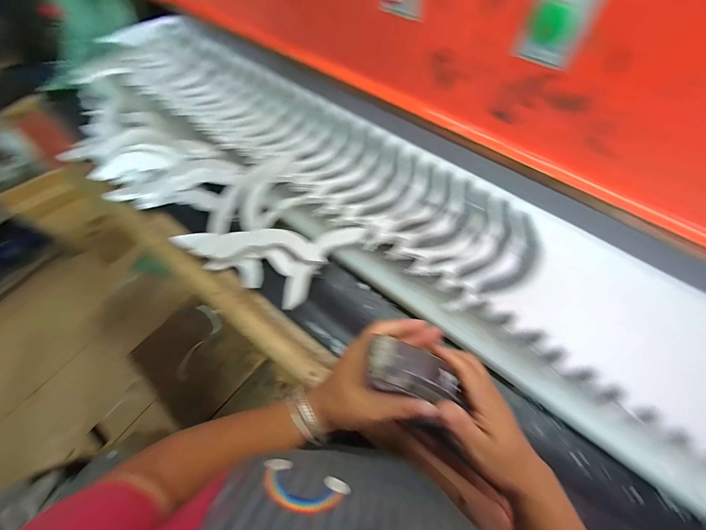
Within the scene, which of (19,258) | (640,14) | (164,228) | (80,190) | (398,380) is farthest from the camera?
(19,258)

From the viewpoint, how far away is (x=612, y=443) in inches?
15.13

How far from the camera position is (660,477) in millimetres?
359

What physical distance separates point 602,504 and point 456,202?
0.467 metres

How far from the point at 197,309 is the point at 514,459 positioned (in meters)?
1.470

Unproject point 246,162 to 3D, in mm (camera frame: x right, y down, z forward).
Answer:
(-219, -211, 617)

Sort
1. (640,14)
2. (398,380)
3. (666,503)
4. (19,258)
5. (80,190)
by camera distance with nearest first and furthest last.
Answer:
(398,380) < (640,14) < (666,503) < (80,190) < (19,258)

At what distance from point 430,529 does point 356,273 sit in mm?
365

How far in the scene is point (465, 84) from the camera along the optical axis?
48.9 cm

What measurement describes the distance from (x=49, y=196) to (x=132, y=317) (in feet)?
2.050

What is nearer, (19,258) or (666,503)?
(666,503)

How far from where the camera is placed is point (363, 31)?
0.503 metres

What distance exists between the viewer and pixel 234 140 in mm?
635

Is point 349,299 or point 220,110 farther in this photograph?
point 220,110

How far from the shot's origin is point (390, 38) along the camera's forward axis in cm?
49.3

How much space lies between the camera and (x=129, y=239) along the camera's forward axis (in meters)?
1.675

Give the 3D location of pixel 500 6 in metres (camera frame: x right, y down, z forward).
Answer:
(0.186, -0.326, 0.380)

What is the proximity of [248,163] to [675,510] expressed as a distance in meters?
0.848

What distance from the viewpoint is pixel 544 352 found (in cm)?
42.2

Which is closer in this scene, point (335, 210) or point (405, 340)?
point (405, 340)

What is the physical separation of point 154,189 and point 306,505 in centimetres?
59.5

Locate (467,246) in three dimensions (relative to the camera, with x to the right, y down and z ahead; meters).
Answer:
(0.194, -0.032, 0.512)

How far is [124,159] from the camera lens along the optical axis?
60.1 cm
